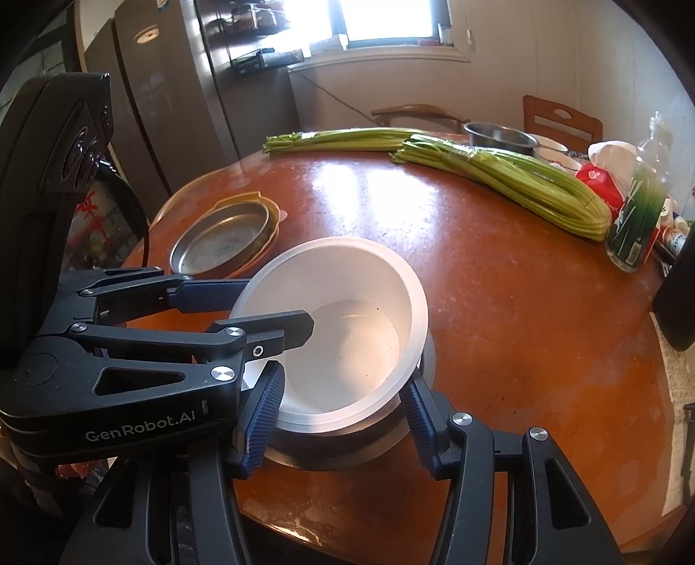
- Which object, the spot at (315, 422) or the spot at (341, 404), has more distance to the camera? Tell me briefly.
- The spot at (341, 404).
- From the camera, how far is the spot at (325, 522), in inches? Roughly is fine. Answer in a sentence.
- The camera is 5 inches from the spot at (325, 522).
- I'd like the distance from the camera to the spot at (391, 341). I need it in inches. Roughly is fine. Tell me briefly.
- Around 6 inches.
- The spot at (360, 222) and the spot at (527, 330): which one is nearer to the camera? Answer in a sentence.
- That's the spot at (527, 330).
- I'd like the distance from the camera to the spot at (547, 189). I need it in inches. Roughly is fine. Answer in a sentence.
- The camera is 11 inches from the spot at (547, 189).
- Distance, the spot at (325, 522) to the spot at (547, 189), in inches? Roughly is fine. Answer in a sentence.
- I get 17 inches.
